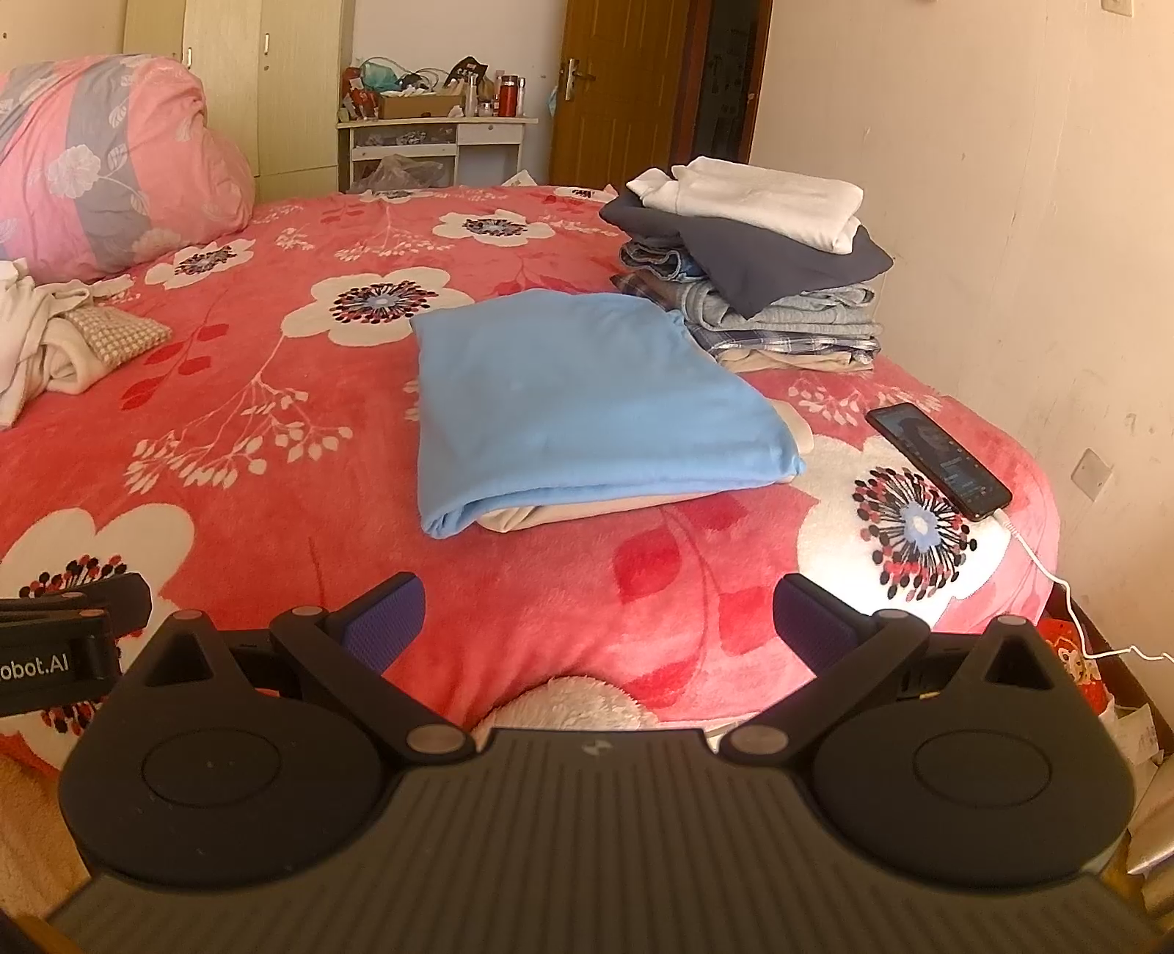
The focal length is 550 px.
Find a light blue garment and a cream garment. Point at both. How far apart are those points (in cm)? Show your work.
Light blue garment: at (548, 395), depth ≈ 33.3 cm
Cream garment: at (515, 518), depth ≈ 32.1 cm
Offset in the image plane ≈ 7.6 cm
Depth offset = 33.3 − 32.1 = 1.2 cm
Straight-line distance = √(offset in the image plane² + depth offset²) = √(7.6² + 1.2²) = 7.7 cm
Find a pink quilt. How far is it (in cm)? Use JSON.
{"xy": [242, 465], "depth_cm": 35.2}
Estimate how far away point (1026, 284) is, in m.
0.947
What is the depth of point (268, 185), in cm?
177.7
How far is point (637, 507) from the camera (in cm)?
35.2
